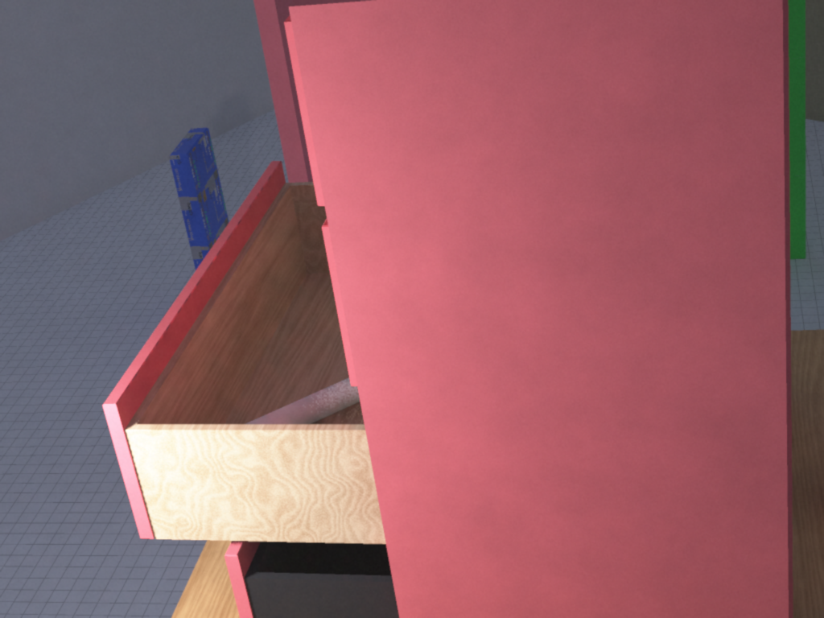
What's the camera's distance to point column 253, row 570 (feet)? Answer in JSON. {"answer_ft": 4}
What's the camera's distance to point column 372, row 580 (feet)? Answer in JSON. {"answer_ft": 4}
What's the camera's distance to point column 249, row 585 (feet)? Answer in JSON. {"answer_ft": 4}
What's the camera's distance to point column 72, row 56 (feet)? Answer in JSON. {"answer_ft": 15}
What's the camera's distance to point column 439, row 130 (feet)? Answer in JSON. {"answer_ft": 3}
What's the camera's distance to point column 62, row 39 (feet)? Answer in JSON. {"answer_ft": 15}
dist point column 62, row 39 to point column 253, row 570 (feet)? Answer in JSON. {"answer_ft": 12}
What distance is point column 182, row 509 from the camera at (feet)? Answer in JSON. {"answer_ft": 4}
